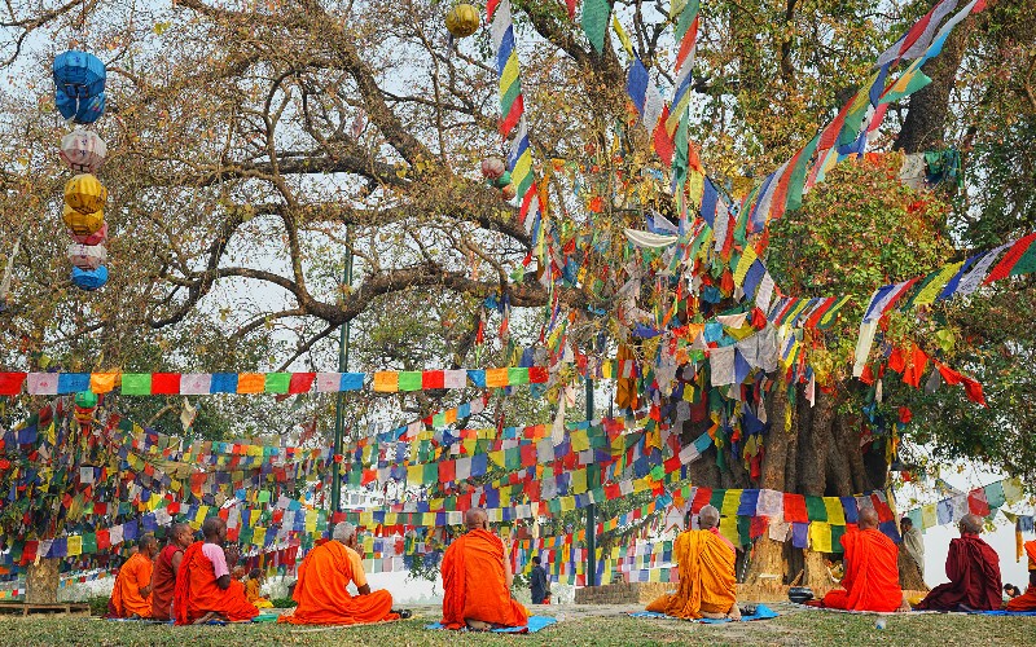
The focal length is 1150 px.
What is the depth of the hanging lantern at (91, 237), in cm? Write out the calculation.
Edges: (73, 240), (107, 226)
True size: about 37.2 cm
Apparent size = sqrt((107 - 73)^2 + (240 - 226)^2) = 37 px
Depth = focal length * true size / apparent size = 1150 * 37.2 / 37 = 1156.2 cm
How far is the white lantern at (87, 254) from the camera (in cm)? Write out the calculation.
Edges: (67, 255), (106, 257)
True size: about 39.6 cm
Apparent size = sqrt((106 - 67)^2 + (257 - 255)^2) = 39 px
Depth = focal length * true size / apparent size = 1150 * 39.6 / 39 = 1167.7 cm
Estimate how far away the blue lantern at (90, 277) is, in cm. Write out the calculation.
Edges: (70, 276), (108, 276)
True size: about 39.6 cm
Apparent size = 108 - 70 = 38 px
Depth = focal length * true size / apparent size = 1150 * 39.6 / 38 = 1198.4 cm
